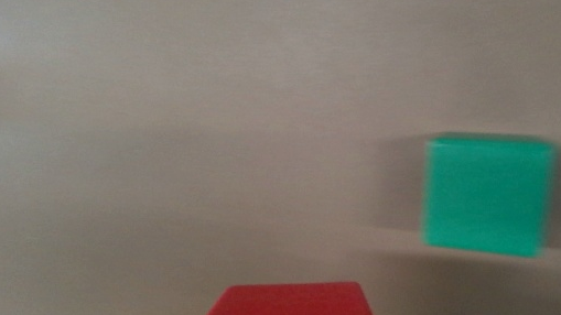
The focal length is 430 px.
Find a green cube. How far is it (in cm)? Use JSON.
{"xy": [489, 182], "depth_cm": 17.7}
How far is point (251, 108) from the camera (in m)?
0.26
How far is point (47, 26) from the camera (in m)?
0.30
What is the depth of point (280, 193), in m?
0.27
